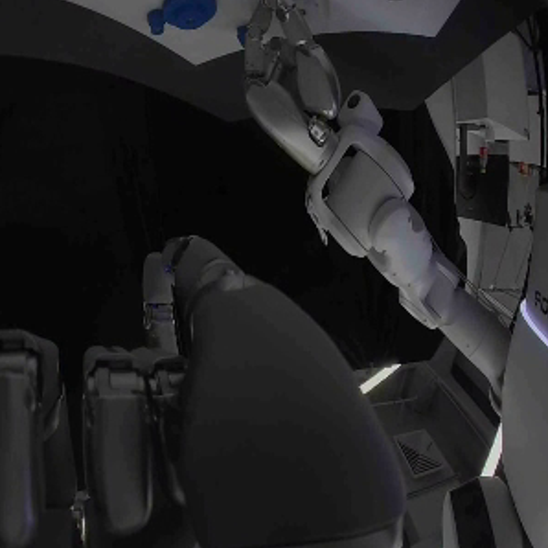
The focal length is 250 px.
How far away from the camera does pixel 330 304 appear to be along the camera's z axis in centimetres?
129.0

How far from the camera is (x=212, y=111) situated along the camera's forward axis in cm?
70.8

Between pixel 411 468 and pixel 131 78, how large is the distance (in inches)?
123.26

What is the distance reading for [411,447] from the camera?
236.2cm

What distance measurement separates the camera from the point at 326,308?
1.290 m

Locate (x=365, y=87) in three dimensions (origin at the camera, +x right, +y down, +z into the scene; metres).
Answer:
(0.235, -0.361, 0.543)

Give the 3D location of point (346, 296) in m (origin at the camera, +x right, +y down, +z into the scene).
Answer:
(0.387, 0.089, 1.305)

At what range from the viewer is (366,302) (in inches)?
53.28

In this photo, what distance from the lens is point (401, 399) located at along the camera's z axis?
296.4 cm

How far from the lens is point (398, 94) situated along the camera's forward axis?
550 mm

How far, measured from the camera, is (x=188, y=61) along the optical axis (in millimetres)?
377

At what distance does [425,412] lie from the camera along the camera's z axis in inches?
111.01

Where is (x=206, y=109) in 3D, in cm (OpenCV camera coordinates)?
(-18.0, -40.7, 68.2)
